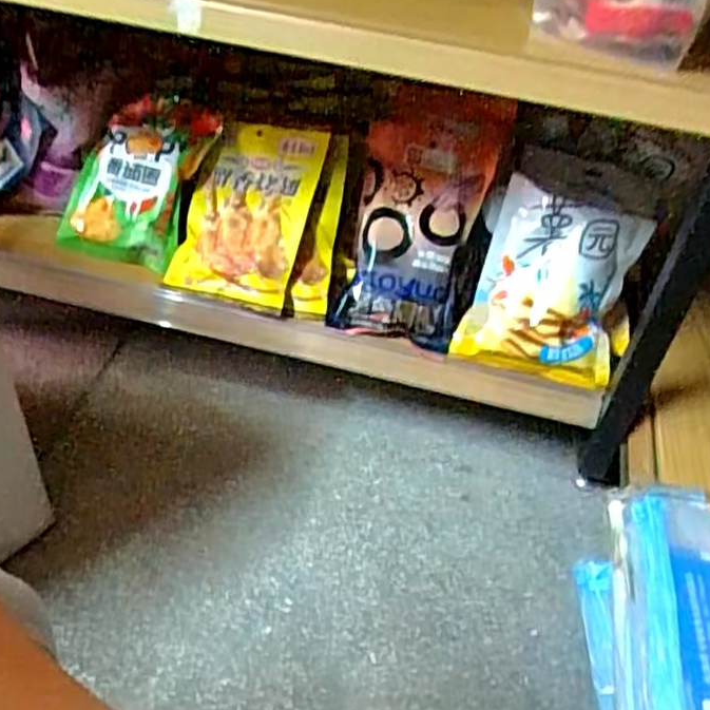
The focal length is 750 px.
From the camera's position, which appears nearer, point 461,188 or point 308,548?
point 308,548

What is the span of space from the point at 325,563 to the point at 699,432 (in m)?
0.418

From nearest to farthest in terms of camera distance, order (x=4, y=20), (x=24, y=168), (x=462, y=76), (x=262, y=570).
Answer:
(x=462, y=76) < (x=262, y=570) < (x=4, y=20) < (x=24, y=168)

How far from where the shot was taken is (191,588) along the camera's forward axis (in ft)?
2.407

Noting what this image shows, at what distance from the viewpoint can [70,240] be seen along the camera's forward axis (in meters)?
0.898

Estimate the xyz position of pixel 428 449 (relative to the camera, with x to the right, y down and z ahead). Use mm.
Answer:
(88, 114, 894)

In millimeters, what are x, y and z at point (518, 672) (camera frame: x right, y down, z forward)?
(155, 300, 701)

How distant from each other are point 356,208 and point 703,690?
0.620 metres

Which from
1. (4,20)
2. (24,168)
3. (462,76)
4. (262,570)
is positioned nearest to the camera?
(462,76)

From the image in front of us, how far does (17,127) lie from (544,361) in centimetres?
67.6

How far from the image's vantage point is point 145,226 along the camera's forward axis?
0.868m

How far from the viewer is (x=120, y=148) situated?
2.873 feet

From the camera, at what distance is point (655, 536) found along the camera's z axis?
1.756ft

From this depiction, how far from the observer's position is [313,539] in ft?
2.586

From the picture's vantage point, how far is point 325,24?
0.606 metres

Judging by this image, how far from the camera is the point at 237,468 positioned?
84.8cm

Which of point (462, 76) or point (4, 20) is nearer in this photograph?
point (462, 76)

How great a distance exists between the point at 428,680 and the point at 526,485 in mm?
275

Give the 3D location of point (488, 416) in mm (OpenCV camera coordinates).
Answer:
(168, 77, 940)

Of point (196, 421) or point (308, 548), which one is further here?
point (196, 421)

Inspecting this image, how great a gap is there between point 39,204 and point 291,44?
0.483 meters

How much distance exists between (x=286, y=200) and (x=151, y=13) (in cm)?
24.2

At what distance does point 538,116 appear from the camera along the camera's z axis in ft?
2.825
